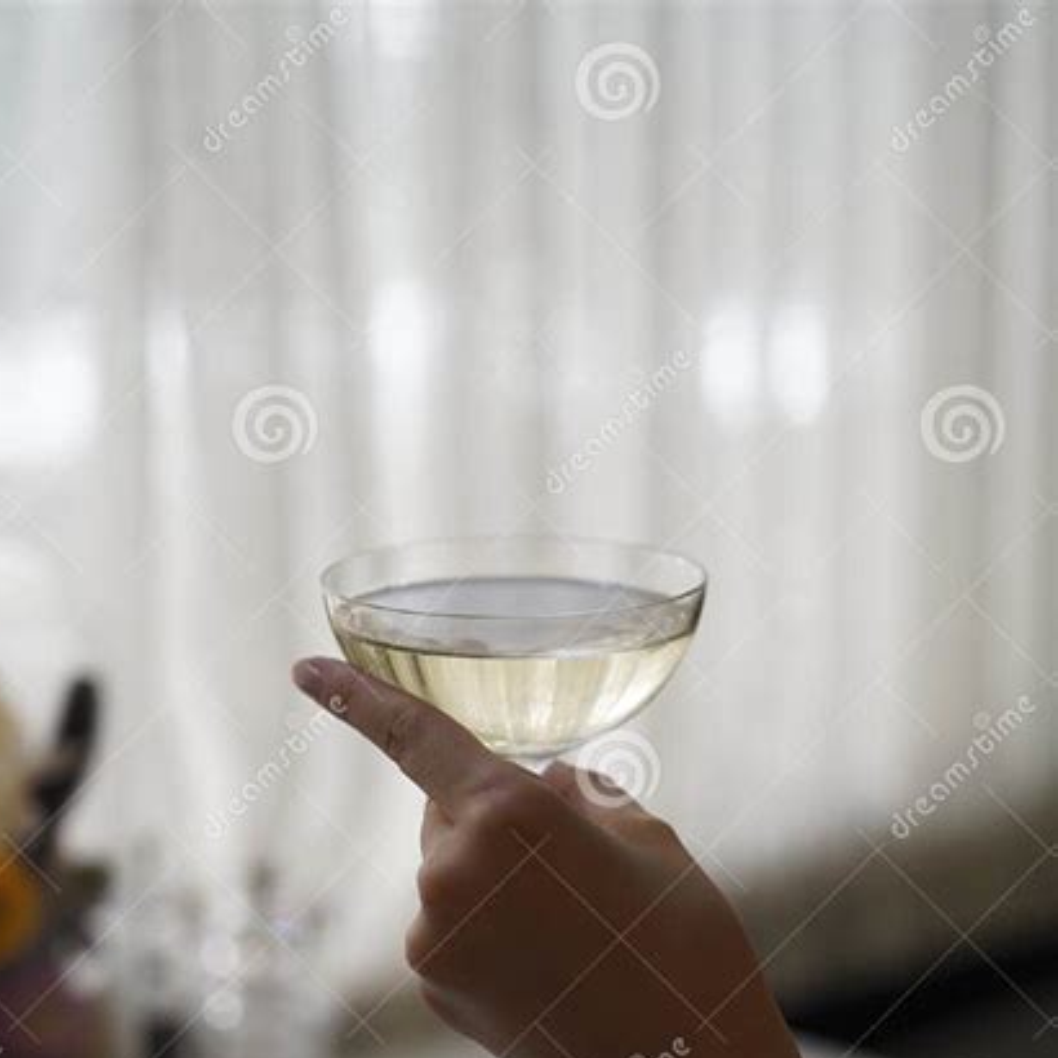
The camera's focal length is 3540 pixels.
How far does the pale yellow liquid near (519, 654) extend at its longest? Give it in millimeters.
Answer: The real-world length of the pale yellow liquid near (519, 654) comes to approximately 82 mm.
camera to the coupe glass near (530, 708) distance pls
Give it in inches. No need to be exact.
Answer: The distance between the lens and the coupe glass near (530, 708) is 34 in.
